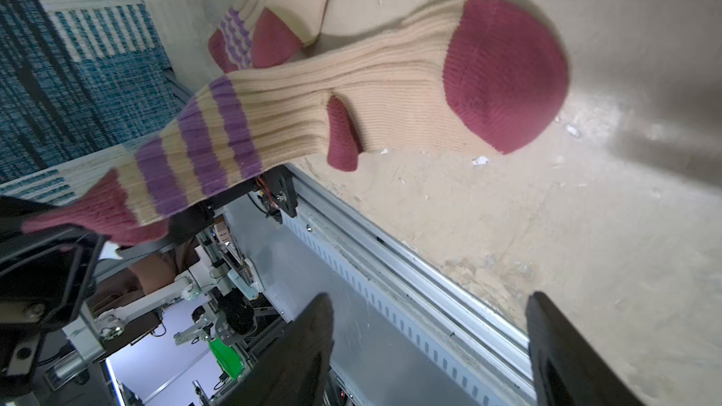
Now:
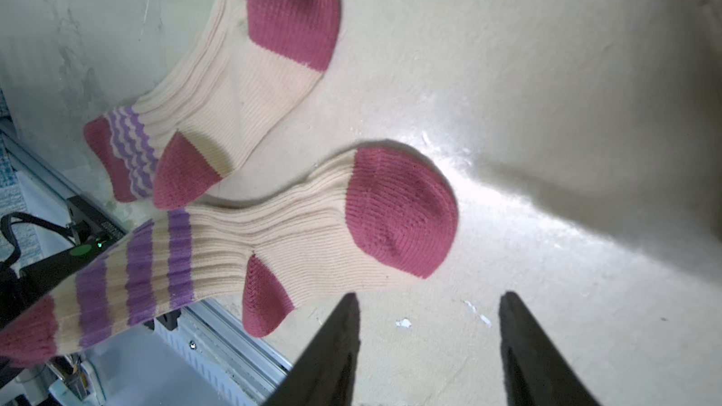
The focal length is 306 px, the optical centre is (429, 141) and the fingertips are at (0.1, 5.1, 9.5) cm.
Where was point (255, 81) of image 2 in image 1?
out of view
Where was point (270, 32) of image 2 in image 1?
out of view
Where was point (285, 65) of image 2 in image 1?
out of view
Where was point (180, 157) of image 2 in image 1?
[268, 26]
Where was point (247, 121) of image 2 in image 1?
out of view
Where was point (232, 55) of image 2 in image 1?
out of view
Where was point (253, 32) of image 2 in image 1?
out of view
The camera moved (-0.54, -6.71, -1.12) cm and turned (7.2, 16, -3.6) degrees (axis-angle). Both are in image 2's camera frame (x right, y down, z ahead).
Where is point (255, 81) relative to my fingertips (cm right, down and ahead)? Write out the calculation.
Same point in image 1: out of view, so can't triangulate
Depth by eye ≈ 15.6 cm
Right of the camera ≈ -8.9 cm
Down from the camera ≈ -2.8 cm
Offset = (right, down, depth) − fingertips = (-8.9, -2.8, 15.6) − (0.1, 5.1, 9.5) = (-9.0, -7.9, 6.1) cm
Between the fingers? no
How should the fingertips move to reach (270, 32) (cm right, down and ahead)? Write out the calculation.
Same point in image 1: out of view, so can't triangulate
Depth by eye ≈ 13.4 cm
Right of the camera ≈ -7.0 cm
Down from the camera ≈ -4.4 cm
Offset = (right, down, depth) − fingertips = (-7.0, -4.4, 13.4) − (0.1, 5.1, 9.5) = (-7.1, -9.5, 3.9) cm
Between the fingers? no
